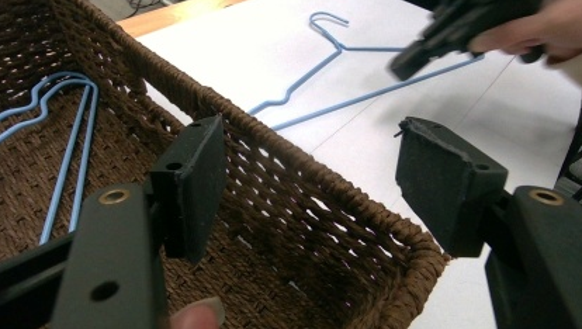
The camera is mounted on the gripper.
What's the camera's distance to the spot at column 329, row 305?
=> 203mm.
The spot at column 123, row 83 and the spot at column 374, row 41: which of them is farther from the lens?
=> The spot at column 374, row 41.
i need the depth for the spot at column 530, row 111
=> 380mm.
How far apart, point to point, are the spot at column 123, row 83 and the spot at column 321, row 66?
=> 244mm.
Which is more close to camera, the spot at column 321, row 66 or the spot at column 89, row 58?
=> The spot at column 89, row 58.
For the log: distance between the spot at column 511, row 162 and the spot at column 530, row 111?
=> 111mm.
